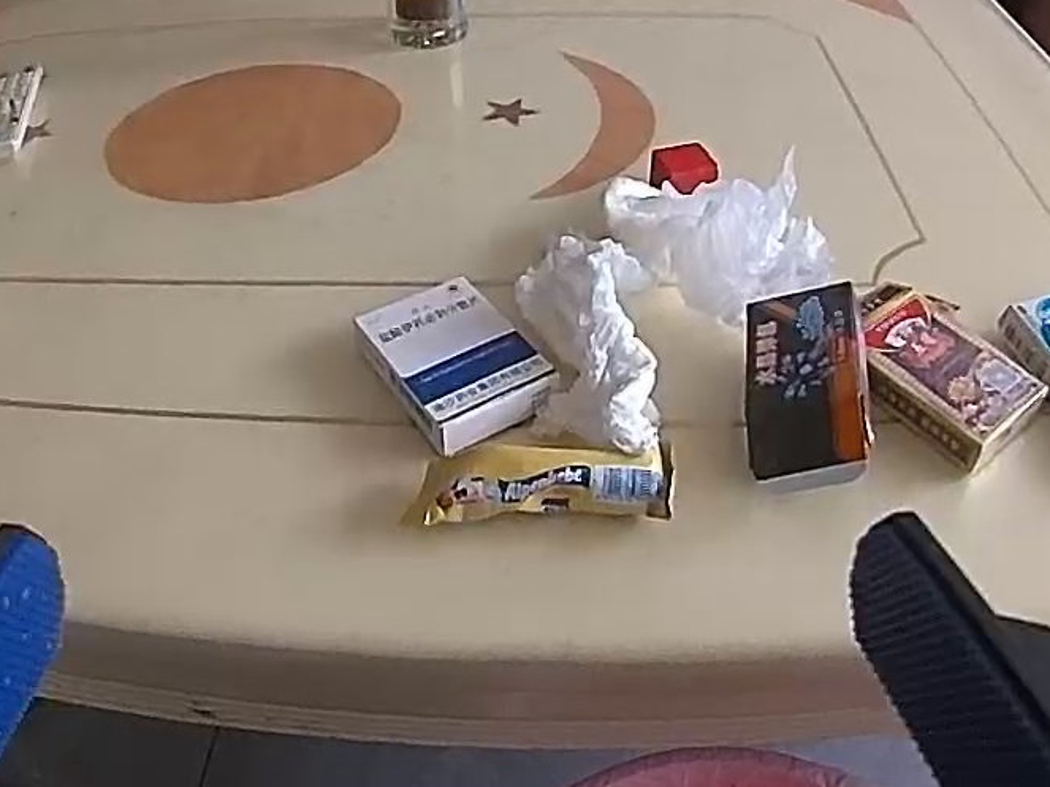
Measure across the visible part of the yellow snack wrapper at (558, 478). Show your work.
Real size ≈ 9.7 cm
Edge pixels: (424, 482), (672, 475)
Size in the image = √((672 − 424)² + (482 − 475)²) = 248 px
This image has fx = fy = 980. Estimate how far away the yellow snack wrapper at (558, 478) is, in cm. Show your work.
Distance from the camera = focal length × real size ÷ size in the image = 980 × 9.7 ÷ 248 = 38.3 cm
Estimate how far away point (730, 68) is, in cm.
69.9
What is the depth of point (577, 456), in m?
0.373
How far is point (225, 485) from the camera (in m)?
0.406
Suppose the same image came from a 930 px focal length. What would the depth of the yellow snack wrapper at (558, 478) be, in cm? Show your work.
Distance from the camera = focal length × real size ÷ size in the image = 930 × 9.7 ÷ 248 = 36.4 cm
